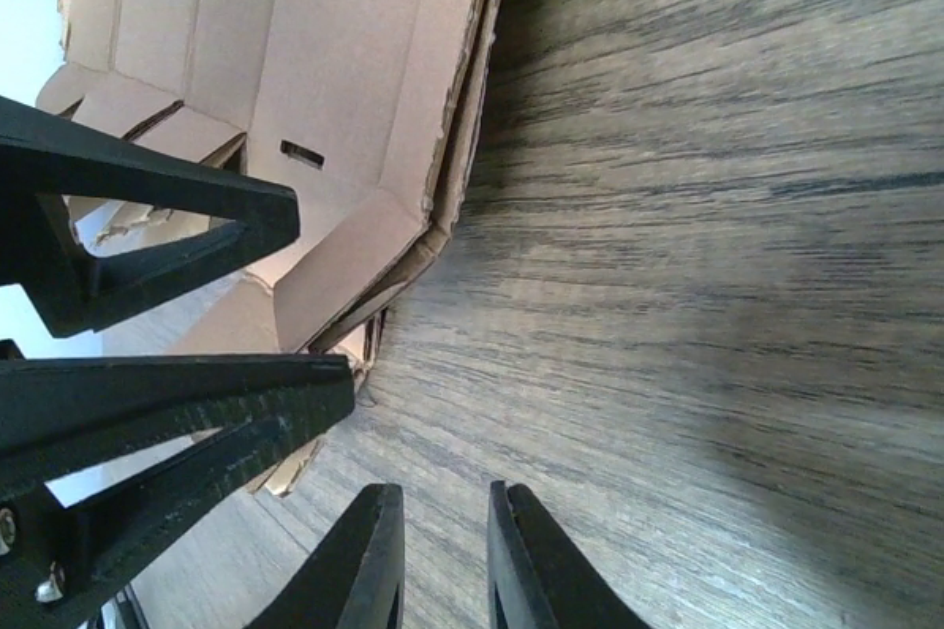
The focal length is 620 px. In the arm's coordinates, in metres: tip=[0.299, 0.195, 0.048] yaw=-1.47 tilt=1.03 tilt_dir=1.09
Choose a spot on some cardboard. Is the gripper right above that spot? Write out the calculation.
Cardboard: pixel (323, 43)
Where the gripper would land: (605, 484)
Offset right in the picture ≈ -0.101 m
Offset up in the picture ≈ 0.122 m
Picture right, in the arm's axes = (cos(yaw), sin(yaw)) = (cos(-1.47), sin(-1.47)) = (0.101, -0.995)
Picture up, in the arm's axes = (-sin(yaw), cos(yaw)) = (0.995, 0.101)
Move = offset right · picture right + offset up · picture up = -0.101 · (0.101, -0.995) + 0.122 · (0.995, 0.101) = (0.111, 0.113) m
Goal = tip + move = (0.299, 0.195) + (0.111, 0.113) = (0.410, 0.308) m
Length of the move = √(0.111² + 0.113²) = 0.158 m
Lined up (within 0.02 m)? 0.158 ≥ 0.02, so no
